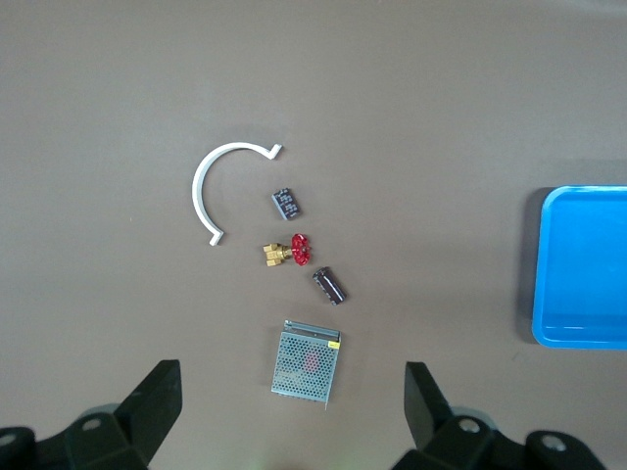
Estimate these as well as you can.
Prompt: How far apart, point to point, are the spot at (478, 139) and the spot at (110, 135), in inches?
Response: 24.1

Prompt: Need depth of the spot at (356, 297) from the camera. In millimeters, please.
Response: 653

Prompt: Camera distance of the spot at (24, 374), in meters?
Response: 0.701

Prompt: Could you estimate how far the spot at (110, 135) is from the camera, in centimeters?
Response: 63.8

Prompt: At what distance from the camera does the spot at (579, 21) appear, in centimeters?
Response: 58.1

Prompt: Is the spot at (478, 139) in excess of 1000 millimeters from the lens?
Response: no

